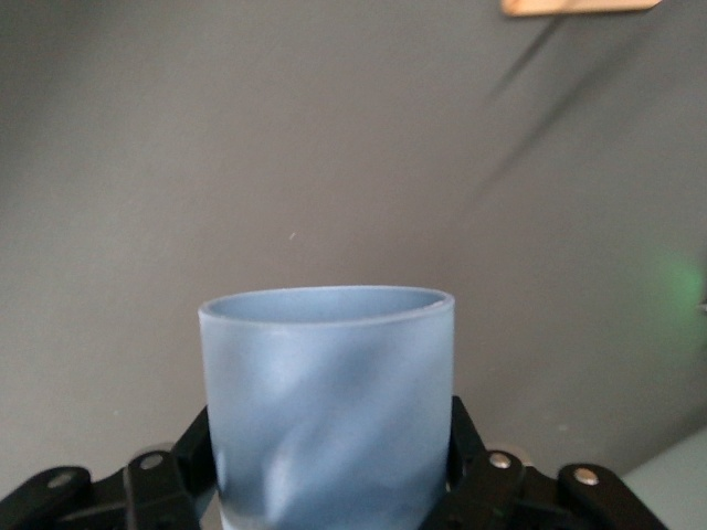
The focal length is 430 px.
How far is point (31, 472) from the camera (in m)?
0.731
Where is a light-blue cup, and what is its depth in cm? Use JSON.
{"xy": [329, 378], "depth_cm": 9.6}
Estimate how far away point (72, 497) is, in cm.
9.9
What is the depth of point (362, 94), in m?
0.472
